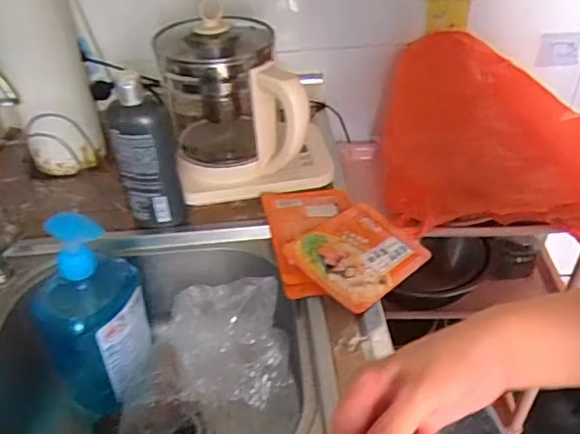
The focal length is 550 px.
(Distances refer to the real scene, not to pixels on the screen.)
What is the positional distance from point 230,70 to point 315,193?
0.648 ft

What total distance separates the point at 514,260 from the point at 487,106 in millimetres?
307

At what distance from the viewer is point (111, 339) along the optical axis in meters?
0.600

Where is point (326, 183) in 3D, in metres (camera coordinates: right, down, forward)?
(0.051, -0.047, 0.775)

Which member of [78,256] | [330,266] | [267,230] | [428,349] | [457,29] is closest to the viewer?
[428,349]

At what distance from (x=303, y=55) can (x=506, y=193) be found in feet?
1.343

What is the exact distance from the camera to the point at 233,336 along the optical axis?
2.015ft

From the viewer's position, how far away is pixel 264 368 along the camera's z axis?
1.899ft

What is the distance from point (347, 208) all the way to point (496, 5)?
49.8cm

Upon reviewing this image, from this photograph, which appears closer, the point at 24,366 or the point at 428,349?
the point at 428,349

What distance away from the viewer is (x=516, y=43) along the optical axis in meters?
0.986

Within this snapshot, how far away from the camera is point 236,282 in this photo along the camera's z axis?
0.700m

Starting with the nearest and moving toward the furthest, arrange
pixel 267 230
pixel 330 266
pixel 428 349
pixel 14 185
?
pixel 428 349
pixel 330 266
pixel 267 230
pixel 14 185

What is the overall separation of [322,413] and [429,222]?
16.69 inches

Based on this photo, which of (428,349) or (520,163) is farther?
(520,163)

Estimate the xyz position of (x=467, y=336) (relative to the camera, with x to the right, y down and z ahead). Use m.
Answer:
(0.109, 0.074, 0.332)

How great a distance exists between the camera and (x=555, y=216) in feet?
2.696

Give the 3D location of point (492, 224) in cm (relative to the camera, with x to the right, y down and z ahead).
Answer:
(31.1, 1.3, 83.8)

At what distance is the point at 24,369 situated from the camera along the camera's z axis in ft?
2.179

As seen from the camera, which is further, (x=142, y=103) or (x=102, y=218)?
(x=102, y=218)

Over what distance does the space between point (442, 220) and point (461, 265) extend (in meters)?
0.198

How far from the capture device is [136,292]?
615mm

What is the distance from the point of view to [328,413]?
49.9 cm
